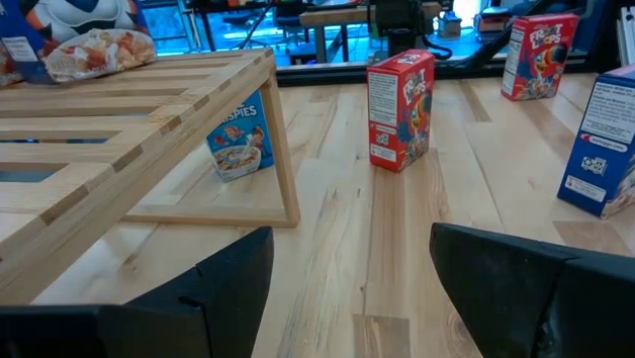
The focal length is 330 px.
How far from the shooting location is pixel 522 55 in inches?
20.33

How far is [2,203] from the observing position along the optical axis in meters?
0.097

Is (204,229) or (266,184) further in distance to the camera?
(266,184)

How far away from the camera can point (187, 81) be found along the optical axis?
7.70 inches

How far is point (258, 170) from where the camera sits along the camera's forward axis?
0.446 meters

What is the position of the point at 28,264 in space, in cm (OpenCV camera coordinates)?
(-7.6, 2.2, 8.6)

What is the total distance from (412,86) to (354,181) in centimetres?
12.7

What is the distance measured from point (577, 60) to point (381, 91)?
0.554 metres

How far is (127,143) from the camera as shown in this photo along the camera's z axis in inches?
4.94

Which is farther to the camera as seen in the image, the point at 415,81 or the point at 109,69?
the point at 415,81

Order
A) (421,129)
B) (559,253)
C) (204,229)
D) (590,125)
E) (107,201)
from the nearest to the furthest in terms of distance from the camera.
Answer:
(559,253), (107,201), (590,125), (204,229), (421,129)

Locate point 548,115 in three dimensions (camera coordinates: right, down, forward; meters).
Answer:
(0.356, -0.097, 0.497)

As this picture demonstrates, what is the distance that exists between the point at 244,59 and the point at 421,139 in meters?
0.261

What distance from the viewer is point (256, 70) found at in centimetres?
22.6

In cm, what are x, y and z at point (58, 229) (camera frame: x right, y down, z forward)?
(-7.4, 1.4, 9.3)

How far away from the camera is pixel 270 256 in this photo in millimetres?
104

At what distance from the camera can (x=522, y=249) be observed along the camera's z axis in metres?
0.069

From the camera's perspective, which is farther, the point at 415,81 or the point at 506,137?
the point at 506,137

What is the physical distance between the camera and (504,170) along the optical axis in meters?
0.385

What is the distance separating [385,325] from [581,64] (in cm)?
71.1

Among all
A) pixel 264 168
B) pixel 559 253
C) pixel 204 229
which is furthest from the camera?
pixel 264 168

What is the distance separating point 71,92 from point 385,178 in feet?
1.019

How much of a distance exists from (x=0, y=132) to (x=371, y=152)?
1.122ft
